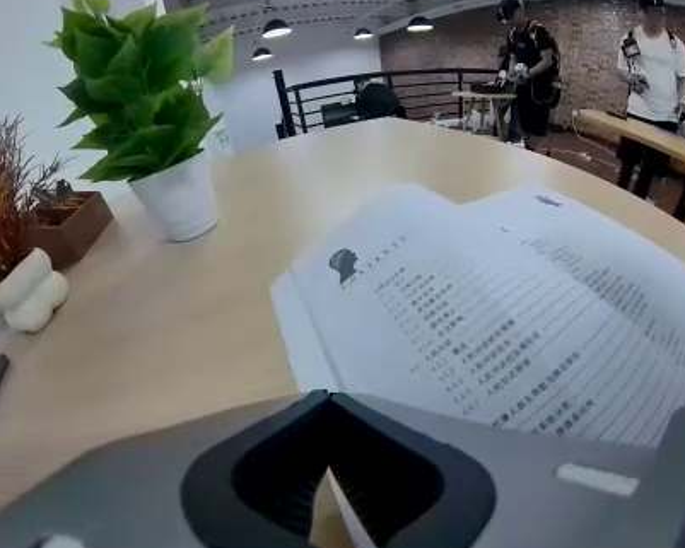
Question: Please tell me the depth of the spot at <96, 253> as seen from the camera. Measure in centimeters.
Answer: Close to 32.4cm.

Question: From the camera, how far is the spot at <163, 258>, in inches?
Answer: The spot at <163, 258> sits about 10.8in away.

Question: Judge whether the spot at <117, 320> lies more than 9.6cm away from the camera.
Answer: Yep.

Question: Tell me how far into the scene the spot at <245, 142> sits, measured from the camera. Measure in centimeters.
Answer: About 477.1cm.

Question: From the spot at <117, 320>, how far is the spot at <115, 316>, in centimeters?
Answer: About 0.7cm apart.

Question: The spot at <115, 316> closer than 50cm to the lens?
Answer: Yep.

